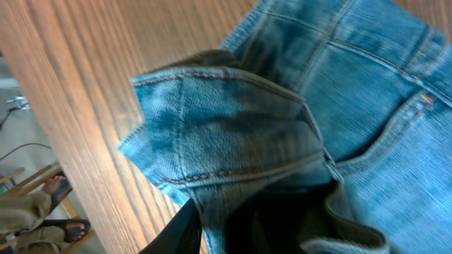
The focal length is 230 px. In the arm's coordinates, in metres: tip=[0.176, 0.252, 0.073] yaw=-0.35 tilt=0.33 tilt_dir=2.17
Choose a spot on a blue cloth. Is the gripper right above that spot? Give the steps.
Blue cloth: pixel (385, 78)
Where the gripper would land: (224, 208)
Gap right in the image ≈ 0.075 m
Gap up in the image ≈ 0.052 m
Image right, in the arm's axes = (cos(yaw), sin(yaw)) = (cos(-0.35), sin(-0.35)) = (0.939, -0.343)
Image up, in the arm's axes = (-sin(yaw), cos(yaw)) = (0.343, 0.939)
Move = gap right * image right + gap up * image up = 0.075 * (0.939, -0.343) + 0.052 * (0.343, 0.939) = (0.088, 0.023) m
Target = tip + move = (0.176, 0.252) + (0.088, 0.023) = (0.264, 0.275) m
Length of the move = sqrt(0.088^2 + 0.023^2) = 0.091 m
Lined up (within 0.02 m)? 0.091 >= 0.02, so no
